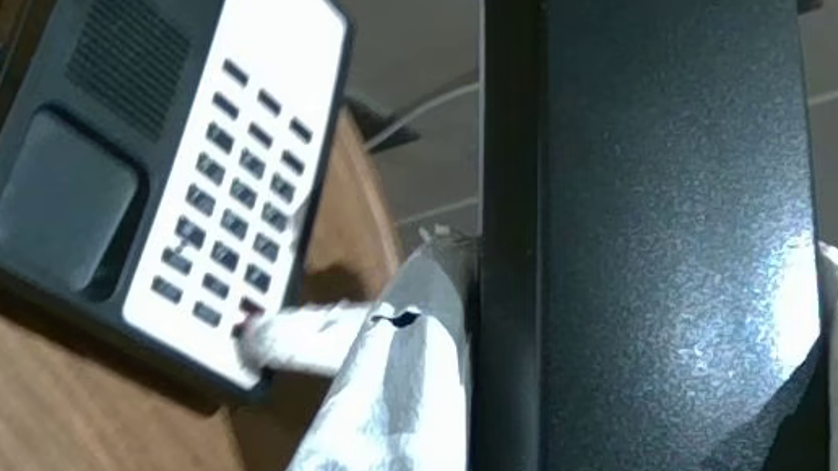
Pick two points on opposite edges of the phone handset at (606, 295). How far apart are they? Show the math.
Real size ≈ 3.2 cm
Edges: (481, 302), (815, 284)
Size in pixels = sqrt((815 - 481)^2 + (302 - 284)^2) = 334 px
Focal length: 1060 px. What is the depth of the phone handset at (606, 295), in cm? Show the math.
Depth = focal length * real size / size in pixels = 1060 * 3.2 / 334 = 10.2 cm
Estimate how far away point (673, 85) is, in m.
0.10
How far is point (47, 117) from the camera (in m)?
0.38
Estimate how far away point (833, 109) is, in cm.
105.3
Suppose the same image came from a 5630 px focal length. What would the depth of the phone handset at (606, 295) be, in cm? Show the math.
Depth = focal length * real size / size in pixels = 5630 * 3.2 / 334 = 53.9 cm
